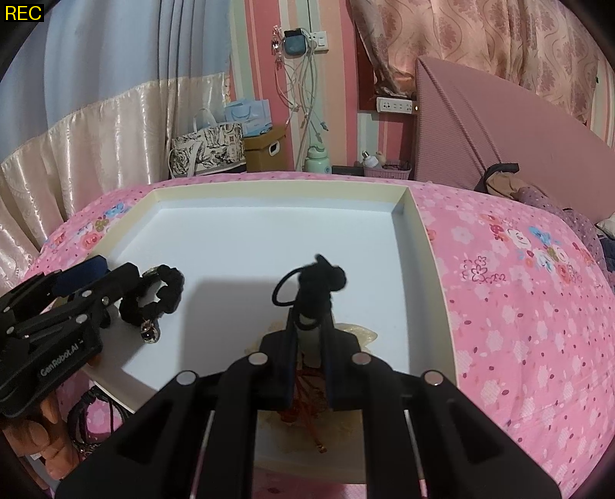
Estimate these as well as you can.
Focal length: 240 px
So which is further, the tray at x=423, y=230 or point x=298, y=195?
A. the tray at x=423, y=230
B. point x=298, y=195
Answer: B
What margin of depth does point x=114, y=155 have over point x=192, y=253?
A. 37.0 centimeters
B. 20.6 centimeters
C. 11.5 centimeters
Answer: B
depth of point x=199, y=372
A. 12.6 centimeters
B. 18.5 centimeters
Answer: A
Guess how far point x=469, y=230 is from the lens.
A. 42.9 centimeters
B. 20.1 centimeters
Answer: B
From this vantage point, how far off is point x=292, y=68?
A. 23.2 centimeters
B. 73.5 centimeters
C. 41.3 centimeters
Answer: B
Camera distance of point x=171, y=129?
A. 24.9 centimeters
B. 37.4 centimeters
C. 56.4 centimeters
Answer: C
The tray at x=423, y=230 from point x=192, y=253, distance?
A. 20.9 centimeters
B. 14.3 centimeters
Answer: A
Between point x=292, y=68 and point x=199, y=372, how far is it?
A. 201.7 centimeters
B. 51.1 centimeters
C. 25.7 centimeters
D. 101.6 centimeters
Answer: D
